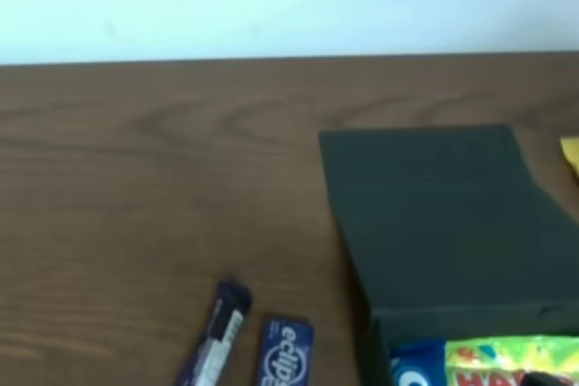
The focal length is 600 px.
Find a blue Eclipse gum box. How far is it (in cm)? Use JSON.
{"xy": [285, 357], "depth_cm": 45.4}
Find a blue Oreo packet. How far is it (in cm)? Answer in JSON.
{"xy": [416, 359], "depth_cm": 43.6}
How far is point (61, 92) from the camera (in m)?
0.666
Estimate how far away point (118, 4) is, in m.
0.665
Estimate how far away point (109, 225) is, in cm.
55.9
